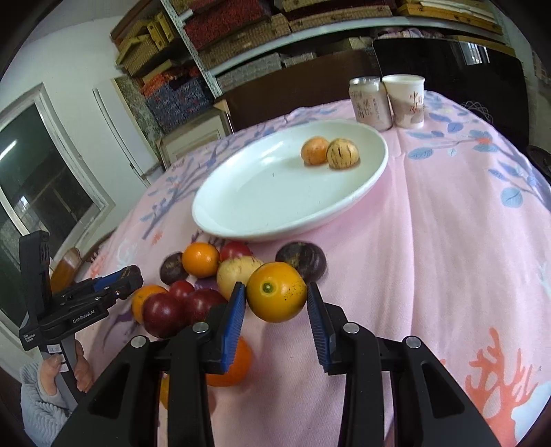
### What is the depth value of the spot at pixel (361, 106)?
It's roughly 0.275 meters from the lens.

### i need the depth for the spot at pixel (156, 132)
Close to 1.327 meters.

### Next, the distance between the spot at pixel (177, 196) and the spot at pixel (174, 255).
About 0.239 meters apart.

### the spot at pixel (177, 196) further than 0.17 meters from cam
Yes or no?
yes

